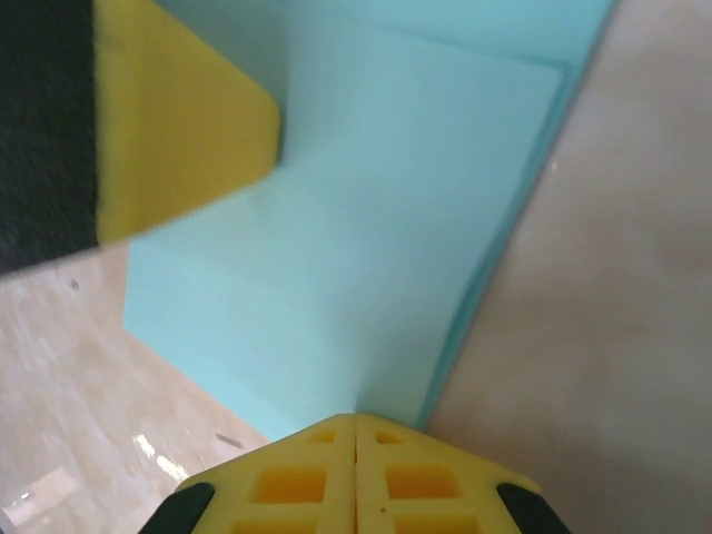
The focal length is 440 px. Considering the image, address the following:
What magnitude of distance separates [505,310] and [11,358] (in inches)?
7.76

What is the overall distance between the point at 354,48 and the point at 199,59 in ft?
0.089

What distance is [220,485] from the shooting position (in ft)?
0.209

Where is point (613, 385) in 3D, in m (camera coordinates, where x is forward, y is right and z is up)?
(0.065, 0.039, -0.017)

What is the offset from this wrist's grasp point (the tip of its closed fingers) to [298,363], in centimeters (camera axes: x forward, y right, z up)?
(0.2, -1.3, 1.5)

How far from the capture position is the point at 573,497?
71mm

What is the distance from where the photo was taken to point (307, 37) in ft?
0.261

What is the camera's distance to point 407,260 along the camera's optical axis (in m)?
0.078

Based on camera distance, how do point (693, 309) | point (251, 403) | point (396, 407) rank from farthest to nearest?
point (251, 403)
point (396, 407)
point (693, 309)

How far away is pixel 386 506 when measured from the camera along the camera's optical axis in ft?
0.191

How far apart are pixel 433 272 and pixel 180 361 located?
0.255 feet

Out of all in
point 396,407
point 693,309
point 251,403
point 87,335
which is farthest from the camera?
point 87,335

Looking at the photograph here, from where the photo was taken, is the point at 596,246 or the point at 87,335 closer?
the point at 596,246

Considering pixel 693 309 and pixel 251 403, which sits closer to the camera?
pixel 693 309

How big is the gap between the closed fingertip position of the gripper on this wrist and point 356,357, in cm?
1.9

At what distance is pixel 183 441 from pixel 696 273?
0.415 feet

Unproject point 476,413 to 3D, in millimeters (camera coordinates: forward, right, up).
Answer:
(77, 21, -25)

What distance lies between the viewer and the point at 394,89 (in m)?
0.073

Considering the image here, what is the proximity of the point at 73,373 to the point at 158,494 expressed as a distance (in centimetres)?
5.2

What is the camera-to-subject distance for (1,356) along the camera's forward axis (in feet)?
0.592

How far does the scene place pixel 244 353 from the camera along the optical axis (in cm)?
10.4

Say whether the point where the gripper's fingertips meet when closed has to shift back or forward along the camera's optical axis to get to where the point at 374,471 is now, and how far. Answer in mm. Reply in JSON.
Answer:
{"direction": "back", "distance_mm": 26}

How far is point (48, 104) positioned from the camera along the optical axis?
4.5 cm

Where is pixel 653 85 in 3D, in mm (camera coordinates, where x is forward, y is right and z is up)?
(56, 38, 24)

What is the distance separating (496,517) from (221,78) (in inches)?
2.90

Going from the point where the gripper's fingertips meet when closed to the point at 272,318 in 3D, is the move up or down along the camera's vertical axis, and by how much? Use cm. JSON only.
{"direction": "up", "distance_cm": 2.5}

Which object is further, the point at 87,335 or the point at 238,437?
the point at 87,335
